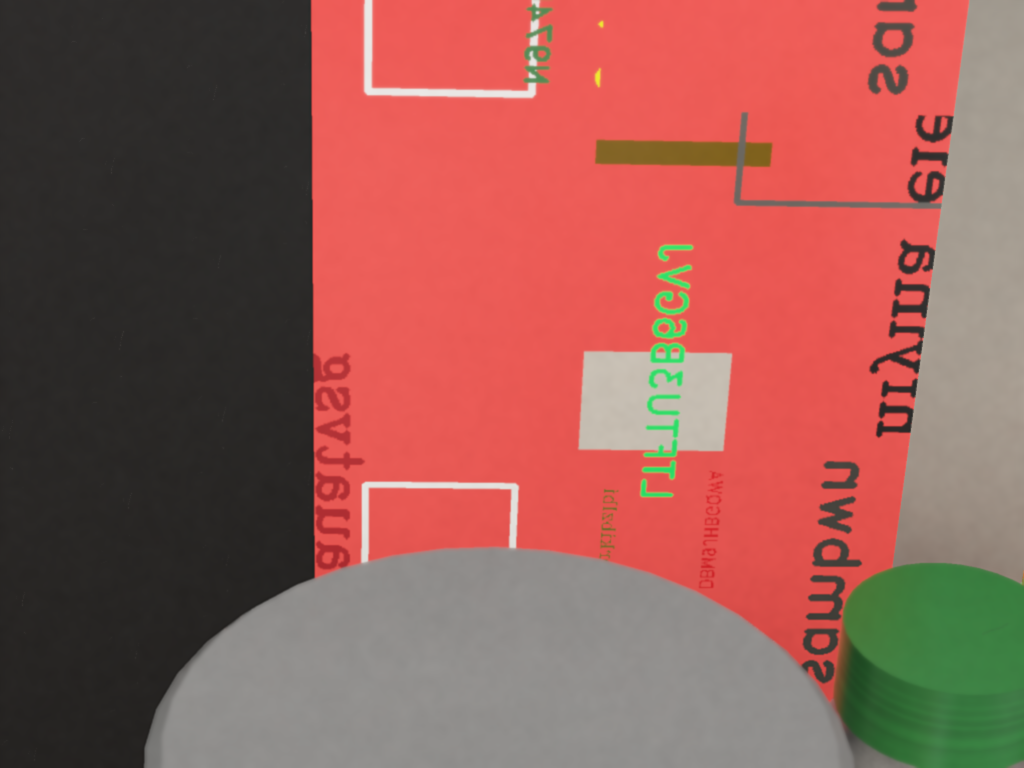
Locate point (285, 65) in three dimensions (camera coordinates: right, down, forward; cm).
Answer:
(-9.3, -13.1, 104.3)

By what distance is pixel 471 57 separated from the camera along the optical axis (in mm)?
384

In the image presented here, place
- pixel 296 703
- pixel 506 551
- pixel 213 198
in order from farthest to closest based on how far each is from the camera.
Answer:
pixel 213 198, pixel 506 551, pixel 296 703

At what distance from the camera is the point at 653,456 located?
0.422m

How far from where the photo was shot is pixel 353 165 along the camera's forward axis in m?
0.393

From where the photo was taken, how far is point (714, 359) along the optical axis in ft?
1.355

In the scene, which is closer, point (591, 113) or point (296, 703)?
point (296, 703)

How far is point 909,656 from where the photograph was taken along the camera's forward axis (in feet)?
1.101

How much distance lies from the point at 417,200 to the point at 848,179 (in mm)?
67

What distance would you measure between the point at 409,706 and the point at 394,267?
0.122 metres

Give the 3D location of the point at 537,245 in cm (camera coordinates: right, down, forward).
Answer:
(0.4, -2.2, 40.1)

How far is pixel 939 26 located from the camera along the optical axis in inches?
15.13

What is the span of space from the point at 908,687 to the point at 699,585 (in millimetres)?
107

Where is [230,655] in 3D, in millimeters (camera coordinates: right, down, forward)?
(-33, 32, 302)

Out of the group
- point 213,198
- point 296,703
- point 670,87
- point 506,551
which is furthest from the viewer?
point 213,198

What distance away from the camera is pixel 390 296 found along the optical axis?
15.94 inches

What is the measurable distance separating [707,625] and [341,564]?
5.20 inches

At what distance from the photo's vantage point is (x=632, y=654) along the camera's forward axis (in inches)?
12.00

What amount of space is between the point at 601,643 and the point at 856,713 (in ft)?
0.166

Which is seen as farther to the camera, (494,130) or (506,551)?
(494,130)

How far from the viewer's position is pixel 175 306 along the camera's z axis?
100.7 centimetres

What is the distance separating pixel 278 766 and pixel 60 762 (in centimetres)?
75.1
